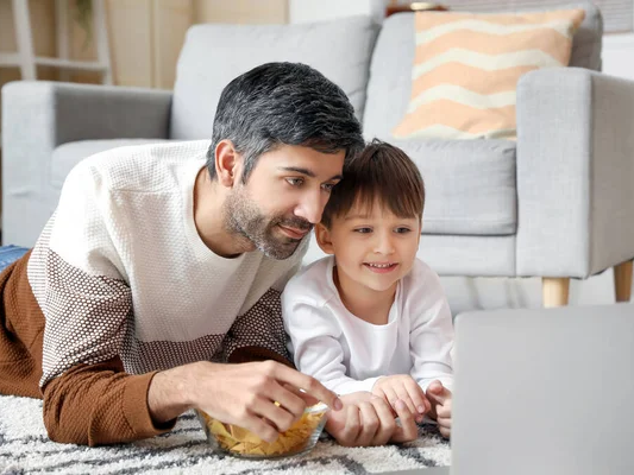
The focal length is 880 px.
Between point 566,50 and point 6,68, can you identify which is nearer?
point 566,50

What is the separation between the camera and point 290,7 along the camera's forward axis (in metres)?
4.76

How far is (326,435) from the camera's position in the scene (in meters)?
1.23

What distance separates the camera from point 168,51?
4.61 metres

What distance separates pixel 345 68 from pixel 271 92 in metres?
1.78

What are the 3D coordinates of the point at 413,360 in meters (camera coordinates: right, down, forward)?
(0.15, 0.19, 1.39)

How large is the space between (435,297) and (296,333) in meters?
0.23

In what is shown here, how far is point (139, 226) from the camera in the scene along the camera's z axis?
4.09 feet

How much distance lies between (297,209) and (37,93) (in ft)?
6.11

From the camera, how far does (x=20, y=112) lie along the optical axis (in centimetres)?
279

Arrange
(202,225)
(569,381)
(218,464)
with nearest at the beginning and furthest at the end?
(569,381) < (218,464) < (202,225)

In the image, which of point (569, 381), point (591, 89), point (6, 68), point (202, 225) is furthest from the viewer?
point (6, 68)

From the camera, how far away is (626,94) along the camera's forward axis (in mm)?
2246

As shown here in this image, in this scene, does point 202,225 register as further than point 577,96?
No

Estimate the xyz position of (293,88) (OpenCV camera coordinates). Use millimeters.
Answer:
(-31, -196, 1158)

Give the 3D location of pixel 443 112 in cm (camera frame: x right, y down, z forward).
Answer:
(36, -35, 249)

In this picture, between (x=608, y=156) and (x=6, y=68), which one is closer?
(x=608, y=156)

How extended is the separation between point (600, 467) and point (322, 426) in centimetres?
51

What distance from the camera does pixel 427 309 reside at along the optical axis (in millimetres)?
1371

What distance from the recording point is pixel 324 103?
45.2 inches

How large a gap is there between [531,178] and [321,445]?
1.10m

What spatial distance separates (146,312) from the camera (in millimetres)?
1296

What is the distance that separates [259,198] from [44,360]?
361 millimetres
